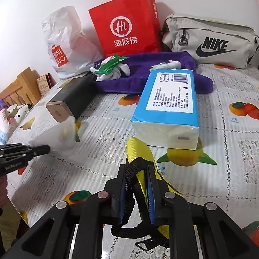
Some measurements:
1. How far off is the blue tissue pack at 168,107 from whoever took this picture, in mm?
175 millimeters.
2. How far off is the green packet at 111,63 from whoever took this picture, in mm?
375 millimeters.
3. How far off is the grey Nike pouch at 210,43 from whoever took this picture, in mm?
314 millimeters.
